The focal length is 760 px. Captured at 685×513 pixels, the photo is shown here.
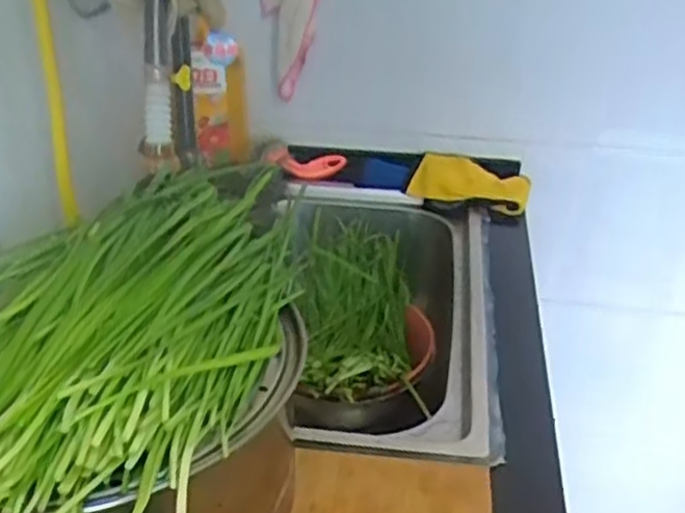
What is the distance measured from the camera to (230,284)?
1.771 feet

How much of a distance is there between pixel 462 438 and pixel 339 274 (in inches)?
15.61

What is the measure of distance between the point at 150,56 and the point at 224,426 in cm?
47.0

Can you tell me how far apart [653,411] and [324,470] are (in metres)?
0.945

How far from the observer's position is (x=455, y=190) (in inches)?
47.11

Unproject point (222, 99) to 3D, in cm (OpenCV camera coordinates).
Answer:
(-18.8, -24.8, 120.3)

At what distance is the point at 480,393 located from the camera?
0.742 metres

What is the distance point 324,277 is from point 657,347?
2.134 ft

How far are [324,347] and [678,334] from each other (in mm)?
669

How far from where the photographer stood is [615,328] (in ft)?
4.308

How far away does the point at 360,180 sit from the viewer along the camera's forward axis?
125.4 centimetres

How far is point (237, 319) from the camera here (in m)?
0.498

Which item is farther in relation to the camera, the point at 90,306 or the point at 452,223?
the point at 452,223

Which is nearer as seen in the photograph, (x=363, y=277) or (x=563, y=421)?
(x=363, y=277)

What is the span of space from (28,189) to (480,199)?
0.612 m

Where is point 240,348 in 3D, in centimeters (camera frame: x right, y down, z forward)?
(-6.4, 5.8, 48.1)

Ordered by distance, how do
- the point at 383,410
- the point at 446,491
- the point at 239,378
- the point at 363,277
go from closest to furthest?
1. the point at 239,378
2. the point at 446,491
3. the point at 383,410
4. the point at 363,277

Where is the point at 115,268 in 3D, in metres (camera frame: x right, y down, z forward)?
(-0.153, 0.008, 0.515)

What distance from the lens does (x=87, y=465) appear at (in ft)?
1.260

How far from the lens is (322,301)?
1.066m

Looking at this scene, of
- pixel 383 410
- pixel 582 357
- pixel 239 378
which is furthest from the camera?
pixel 582 357

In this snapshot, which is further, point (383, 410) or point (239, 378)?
point (383, 410)

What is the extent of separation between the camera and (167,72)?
31.93 inches
